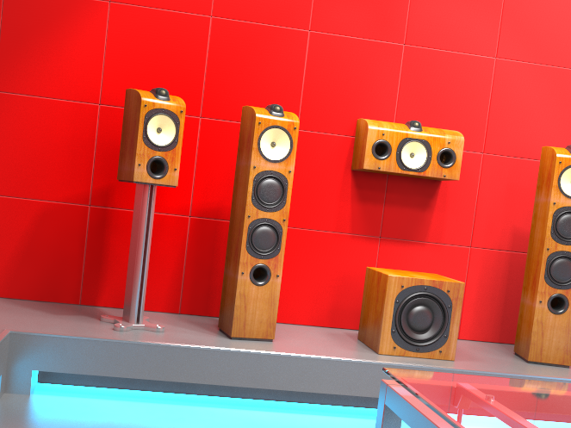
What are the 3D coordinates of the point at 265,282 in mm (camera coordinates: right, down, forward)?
(-88, 301, 3368)

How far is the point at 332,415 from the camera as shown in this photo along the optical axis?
3228 mm

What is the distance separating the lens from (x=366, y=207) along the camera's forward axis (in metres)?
4.00

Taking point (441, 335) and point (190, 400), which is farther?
point (441, 335)

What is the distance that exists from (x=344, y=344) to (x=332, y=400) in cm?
29

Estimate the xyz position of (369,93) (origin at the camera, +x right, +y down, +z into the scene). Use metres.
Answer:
(0.43, -0.62, 3.98)

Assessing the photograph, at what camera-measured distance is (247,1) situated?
12.7 feet

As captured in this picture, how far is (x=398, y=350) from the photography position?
11.2ft

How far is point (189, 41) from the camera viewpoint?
3.82 meters

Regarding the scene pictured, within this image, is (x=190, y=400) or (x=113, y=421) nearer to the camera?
(x=113, y=421)

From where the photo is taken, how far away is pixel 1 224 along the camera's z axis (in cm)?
368

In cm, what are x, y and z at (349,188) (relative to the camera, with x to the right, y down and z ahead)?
(33, -13, 398)

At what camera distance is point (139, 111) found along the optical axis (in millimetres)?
3219

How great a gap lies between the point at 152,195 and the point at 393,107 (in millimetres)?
1409

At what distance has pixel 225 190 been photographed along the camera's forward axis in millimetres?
3871

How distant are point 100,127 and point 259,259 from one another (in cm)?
109

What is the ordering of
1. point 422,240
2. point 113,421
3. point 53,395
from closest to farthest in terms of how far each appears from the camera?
point 113,421
point 53,395
point 422,240

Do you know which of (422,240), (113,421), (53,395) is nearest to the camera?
(113,421)

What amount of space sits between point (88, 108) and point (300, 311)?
4.85ft

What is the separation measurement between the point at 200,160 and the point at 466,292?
1.58 m

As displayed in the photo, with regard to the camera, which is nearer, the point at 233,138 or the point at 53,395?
the point at 53,395

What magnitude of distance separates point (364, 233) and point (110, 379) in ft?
5.02

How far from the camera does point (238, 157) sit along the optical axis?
3511mm
